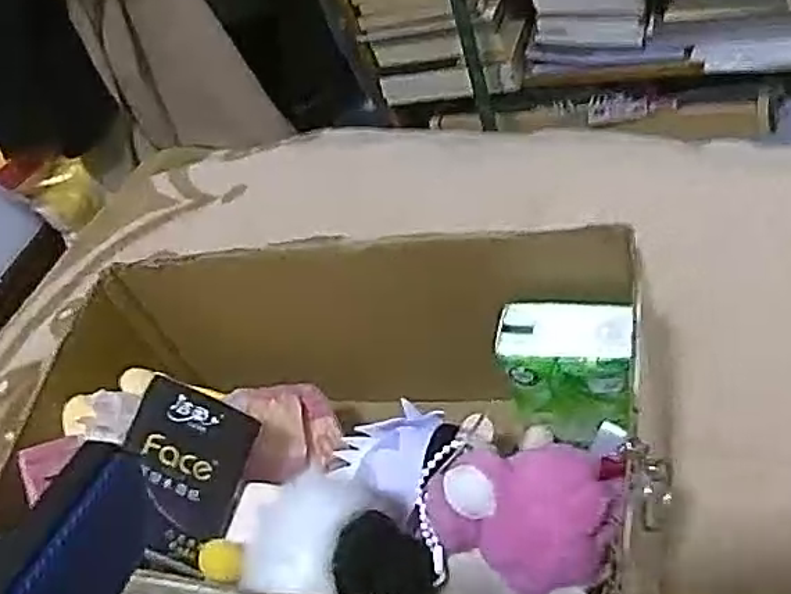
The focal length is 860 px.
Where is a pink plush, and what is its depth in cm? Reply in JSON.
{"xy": [533, 519], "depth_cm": 23.6}
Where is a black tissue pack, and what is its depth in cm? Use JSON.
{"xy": [193, 471], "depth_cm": 28.6}
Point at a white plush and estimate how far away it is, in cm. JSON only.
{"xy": [297, 540], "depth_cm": 25.2}
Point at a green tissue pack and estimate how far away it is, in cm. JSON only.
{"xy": [568, 374], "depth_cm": 31.3}
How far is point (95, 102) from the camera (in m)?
1.12
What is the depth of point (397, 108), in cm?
129.0
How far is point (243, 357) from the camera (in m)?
0.40
